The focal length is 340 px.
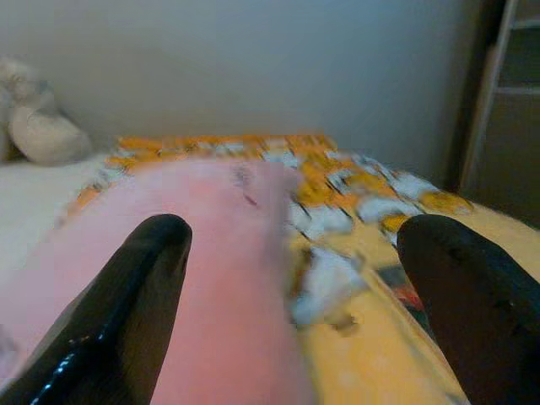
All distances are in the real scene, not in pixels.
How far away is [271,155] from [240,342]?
2.984ft

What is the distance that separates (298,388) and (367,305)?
150 mm

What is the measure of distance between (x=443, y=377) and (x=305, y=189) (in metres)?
0.525

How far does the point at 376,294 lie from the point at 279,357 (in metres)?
0.183

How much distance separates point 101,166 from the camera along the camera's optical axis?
99.4cm

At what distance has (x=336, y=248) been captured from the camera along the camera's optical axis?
0.524 m

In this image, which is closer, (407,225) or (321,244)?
(407,225)

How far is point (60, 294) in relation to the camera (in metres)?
0.197

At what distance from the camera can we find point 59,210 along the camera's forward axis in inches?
27.78

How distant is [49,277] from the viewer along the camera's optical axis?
21.6cm

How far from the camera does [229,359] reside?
0.167m

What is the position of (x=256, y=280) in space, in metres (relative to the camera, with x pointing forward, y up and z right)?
(0.219, -0.052, -0.008)

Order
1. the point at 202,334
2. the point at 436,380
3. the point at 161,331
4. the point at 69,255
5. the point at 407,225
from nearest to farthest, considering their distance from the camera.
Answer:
the point at 161,331, the point at 407,225, the point at 202,334, the point at 69,255, the point at 436,380

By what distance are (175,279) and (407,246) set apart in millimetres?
67

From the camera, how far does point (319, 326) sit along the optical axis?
29.1cm

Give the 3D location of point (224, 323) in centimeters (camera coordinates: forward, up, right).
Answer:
(18.1, -6.6, -2.4)

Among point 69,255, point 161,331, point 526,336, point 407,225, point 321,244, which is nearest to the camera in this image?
point 526,336

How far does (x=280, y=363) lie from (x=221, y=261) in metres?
0.069

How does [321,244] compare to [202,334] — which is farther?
[321,244]

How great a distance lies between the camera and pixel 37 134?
1.013 m

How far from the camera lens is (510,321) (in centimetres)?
6.1

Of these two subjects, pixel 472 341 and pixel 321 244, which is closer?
pixel 472 341

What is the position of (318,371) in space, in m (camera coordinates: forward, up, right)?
(0.252, -0.128, 0.036)
